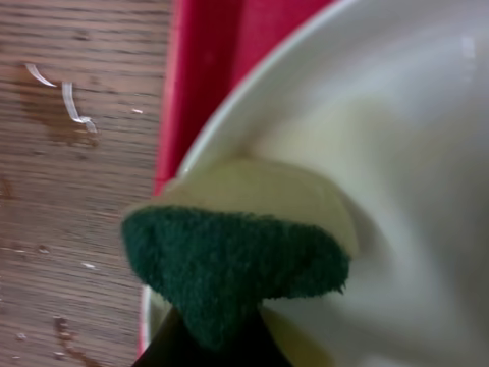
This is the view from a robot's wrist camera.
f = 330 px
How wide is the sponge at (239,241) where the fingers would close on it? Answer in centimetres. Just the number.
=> 3.3
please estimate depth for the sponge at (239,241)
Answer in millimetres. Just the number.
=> 64
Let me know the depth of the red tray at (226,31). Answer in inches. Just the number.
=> 3.4
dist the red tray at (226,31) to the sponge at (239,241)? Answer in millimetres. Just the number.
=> 56
